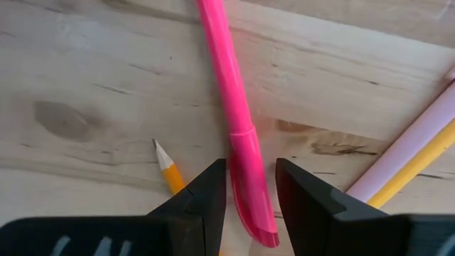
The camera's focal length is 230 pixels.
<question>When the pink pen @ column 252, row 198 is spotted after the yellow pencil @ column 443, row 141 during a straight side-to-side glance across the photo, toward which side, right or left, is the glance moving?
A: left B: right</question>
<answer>A</answer>
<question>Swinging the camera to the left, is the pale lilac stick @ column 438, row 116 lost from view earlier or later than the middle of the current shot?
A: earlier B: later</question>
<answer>A</answer>
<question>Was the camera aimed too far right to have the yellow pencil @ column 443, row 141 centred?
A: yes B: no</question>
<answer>B</answer>
